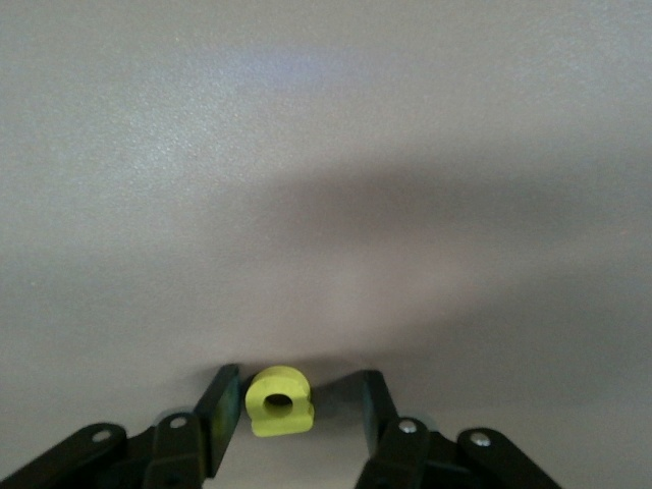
| camera depth of the point at 391,163 (cm) | 13.7 |
| the point at 270,413 camera distance (cm) | 14.8 |
| camera range to the point at 171,91 (cm) | 13.5 |
| the point at 463,36 depth (cm) | 12.8 |
| estimated depth of the point at 93,72 (cm) | 13.5 |
| camera depth of the point at 496,110 (cm) | 13.2 |
| dist the point at 171,91 to the point at 463,36 (cm) | 10.0 |
| the point at 560,189 depth (cm) | 13.6 |
